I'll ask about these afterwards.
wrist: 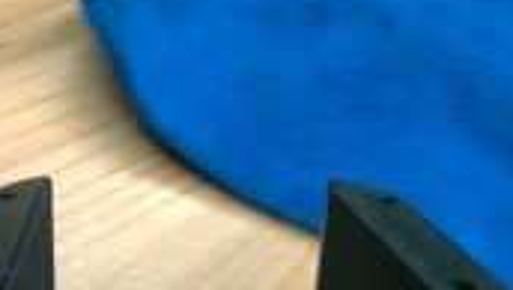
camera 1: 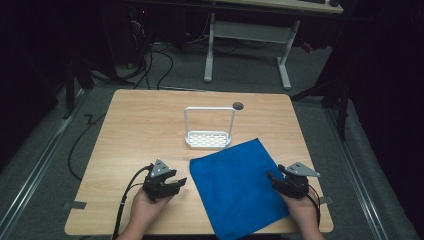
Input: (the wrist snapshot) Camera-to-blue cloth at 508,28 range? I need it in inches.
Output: 8.9
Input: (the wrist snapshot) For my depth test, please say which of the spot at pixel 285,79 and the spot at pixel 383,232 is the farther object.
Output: spot at pixel 285,79
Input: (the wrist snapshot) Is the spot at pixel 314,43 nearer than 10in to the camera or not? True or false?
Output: True
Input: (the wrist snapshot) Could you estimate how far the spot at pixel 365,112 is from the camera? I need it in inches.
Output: 7.2
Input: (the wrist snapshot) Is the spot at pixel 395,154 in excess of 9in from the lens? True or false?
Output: False
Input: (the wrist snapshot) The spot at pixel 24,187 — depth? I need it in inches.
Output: 3.6
